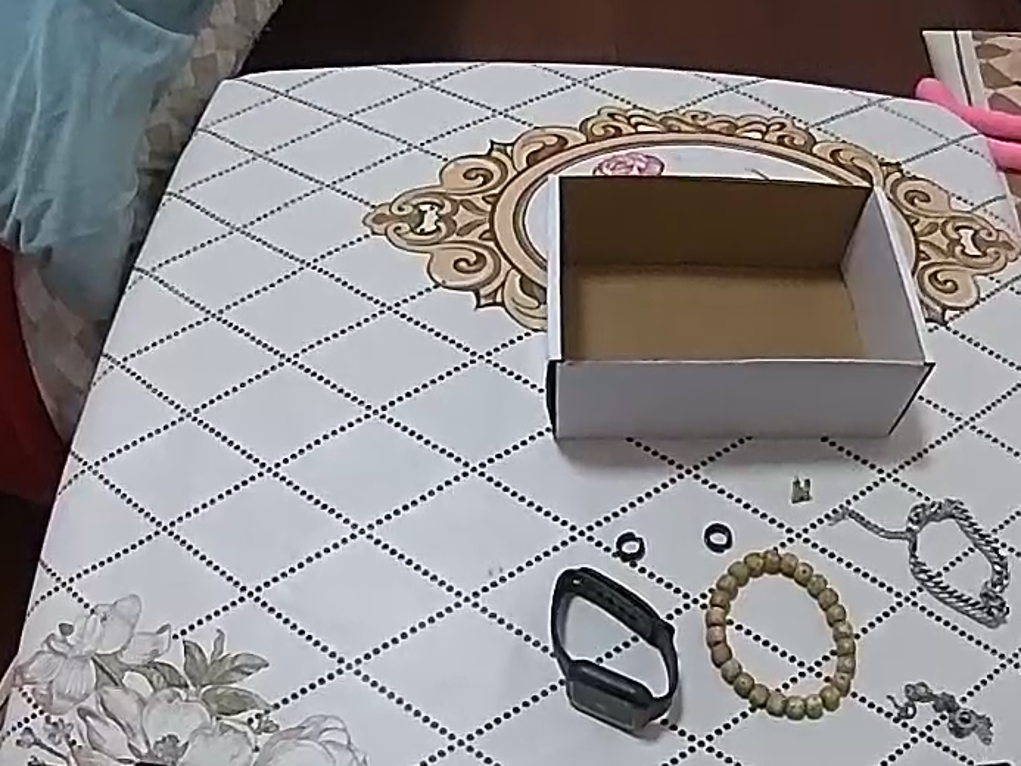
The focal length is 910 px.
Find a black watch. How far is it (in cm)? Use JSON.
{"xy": [613, 698], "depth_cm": 36.5}
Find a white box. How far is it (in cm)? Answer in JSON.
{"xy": [710, 305], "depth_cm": 48.7}
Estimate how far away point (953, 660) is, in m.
0.403
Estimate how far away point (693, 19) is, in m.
1.304
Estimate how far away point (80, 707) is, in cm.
38.5
